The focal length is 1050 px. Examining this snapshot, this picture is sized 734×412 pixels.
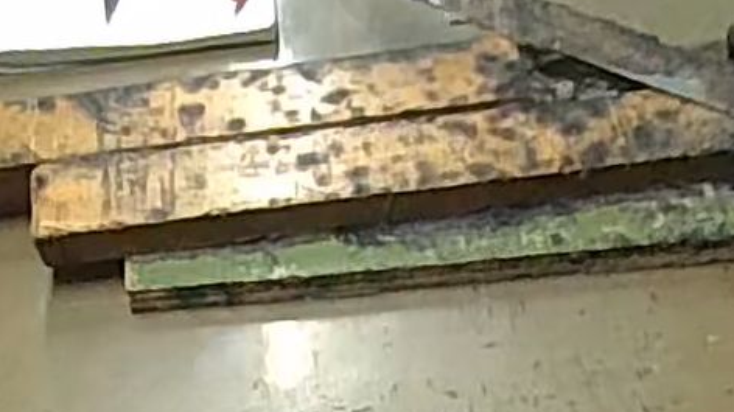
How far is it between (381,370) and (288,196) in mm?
78

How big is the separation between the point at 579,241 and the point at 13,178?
0.235 metres

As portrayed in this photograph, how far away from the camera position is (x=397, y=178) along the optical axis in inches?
16.60

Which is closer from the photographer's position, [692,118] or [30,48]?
[692,118]

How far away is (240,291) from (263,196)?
42mm

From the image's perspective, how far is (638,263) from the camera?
0.436 m

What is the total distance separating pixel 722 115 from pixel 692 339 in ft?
0.300

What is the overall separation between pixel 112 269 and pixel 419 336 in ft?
0.430

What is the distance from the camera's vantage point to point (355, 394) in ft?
1.350

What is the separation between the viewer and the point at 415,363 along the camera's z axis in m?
0.418

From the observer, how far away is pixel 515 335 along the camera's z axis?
42.6 centimetres

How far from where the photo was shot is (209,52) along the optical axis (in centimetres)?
52.4

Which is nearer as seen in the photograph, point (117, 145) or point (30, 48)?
point (117, 145)

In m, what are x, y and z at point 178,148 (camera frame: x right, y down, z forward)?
(-0.079, -0.024, 0.432)

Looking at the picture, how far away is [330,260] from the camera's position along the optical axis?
1.400 feet

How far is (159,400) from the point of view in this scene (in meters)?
0.411

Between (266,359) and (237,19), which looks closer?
(266,359)

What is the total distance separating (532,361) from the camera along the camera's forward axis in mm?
420

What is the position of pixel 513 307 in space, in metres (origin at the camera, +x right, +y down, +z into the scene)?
(0.060, 0.041, 0.434)

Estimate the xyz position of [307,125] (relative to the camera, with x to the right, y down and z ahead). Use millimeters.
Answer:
(-25, -34, 438)

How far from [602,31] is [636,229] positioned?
0.294ft
